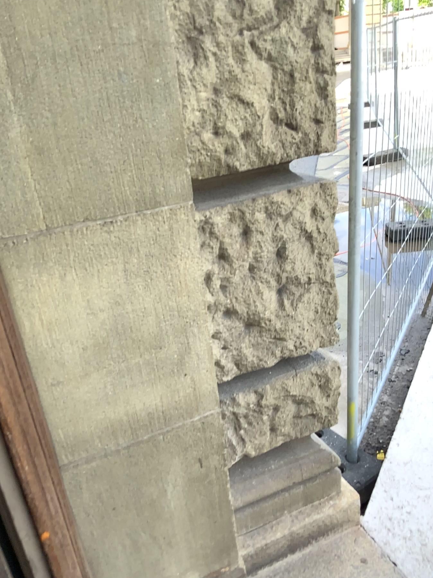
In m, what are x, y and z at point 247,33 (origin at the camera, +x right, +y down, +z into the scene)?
(0.06, -0.51, 1.01)

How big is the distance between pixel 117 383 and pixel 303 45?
81cm

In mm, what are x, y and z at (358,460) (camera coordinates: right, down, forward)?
(592, 714, 2116)

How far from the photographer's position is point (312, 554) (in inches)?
60.5

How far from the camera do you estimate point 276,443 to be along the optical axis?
4.70 feet

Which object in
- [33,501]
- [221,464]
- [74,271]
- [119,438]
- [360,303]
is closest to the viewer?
[33,501]

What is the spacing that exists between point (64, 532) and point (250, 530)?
72 cm

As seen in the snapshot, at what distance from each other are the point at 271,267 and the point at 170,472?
548 millimetres

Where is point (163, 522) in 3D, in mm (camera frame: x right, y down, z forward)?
(-132, 580, 1263)

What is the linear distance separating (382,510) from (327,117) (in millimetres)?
1275

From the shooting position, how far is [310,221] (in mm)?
1230

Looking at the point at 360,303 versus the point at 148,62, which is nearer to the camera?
the point at 148,62

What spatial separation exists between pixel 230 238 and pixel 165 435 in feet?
1.57

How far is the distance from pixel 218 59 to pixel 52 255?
50 cm

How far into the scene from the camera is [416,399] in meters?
2.24

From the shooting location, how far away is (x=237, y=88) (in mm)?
1039

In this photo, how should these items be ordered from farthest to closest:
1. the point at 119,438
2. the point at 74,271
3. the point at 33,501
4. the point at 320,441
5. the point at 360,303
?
1. the point at 360,303
2. the point at 320,441
3. the point at 119,438
4. the point at 74,271
5. the point at 33,501

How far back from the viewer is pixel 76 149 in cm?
90

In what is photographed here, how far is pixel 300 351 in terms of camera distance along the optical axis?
1.35 meters

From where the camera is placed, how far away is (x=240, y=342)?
1.26 meters

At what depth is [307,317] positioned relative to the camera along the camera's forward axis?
1.32 metres

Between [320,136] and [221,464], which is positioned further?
[221,464]
